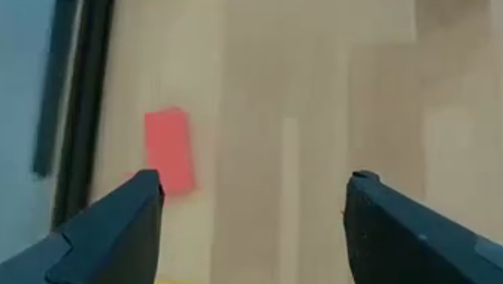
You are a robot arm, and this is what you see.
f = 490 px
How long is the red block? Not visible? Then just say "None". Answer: about 6.8 cm
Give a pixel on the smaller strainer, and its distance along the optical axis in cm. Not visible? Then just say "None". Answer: None
